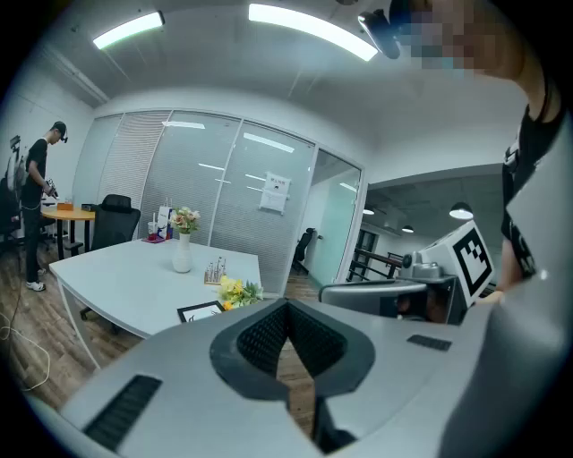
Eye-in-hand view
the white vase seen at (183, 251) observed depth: 2 feet
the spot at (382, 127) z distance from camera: 6 feet
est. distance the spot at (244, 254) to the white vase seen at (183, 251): 2 feet
